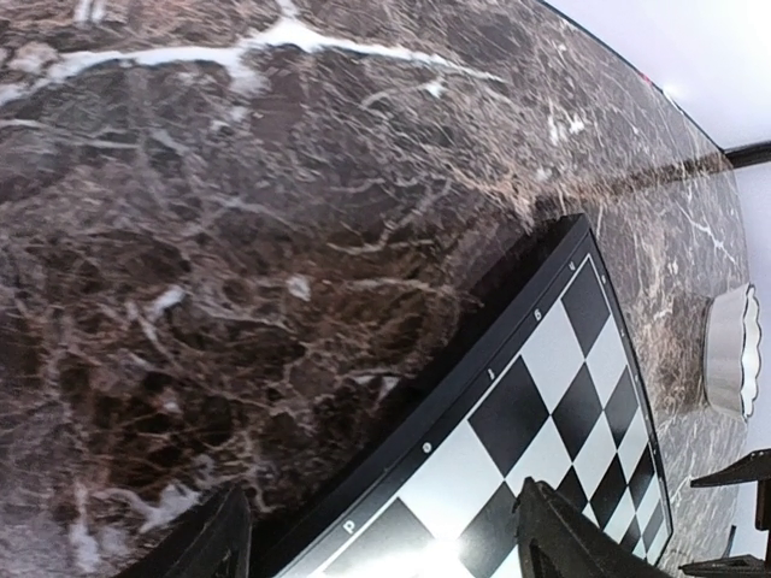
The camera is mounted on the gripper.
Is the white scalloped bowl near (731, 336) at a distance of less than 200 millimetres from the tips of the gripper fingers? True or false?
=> False.
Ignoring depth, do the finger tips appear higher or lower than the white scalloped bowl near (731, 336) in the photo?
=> Lower.
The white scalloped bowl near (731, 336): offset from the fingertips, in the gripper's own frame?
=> Right by 318 millimetres, down by 63 millimetres and forward by 174 millimetres.
